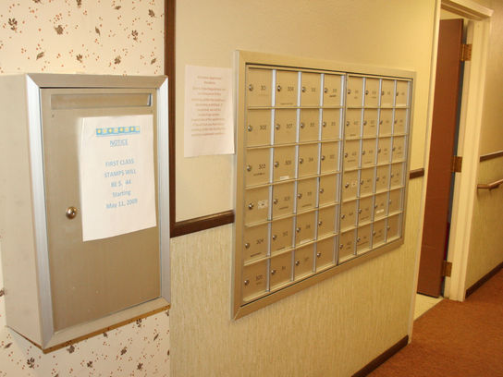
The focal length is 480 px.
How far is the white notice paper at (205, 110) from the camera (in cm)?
149.9
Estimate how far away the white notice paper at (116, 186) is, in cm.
105.8
